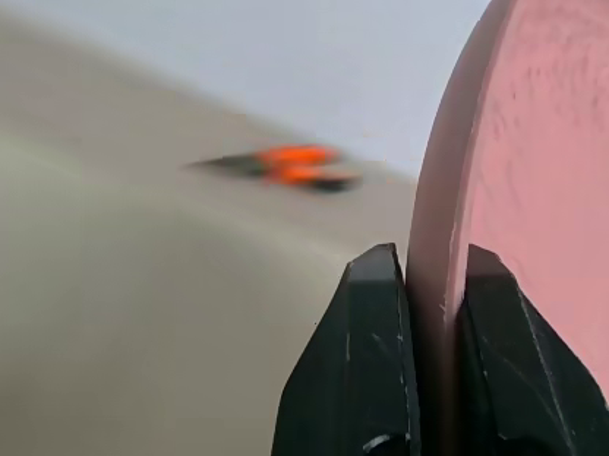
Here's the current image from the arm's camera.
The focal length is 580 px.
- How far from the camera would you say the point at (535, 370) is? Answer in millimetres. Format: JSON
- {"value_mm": 64}
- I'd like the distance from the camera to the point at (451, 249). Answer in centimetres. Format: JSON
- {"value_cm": 7.3}
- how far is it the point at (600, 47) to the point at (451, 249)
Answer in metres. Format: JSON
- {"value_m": 0.118}
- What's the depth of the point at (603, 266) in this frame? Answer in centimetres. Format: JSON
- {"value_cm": 15.3}
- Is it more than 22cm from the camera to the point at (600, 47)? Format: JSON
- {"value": false}
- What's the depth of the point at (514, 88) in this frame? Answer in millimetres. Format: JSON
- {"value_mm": 130}
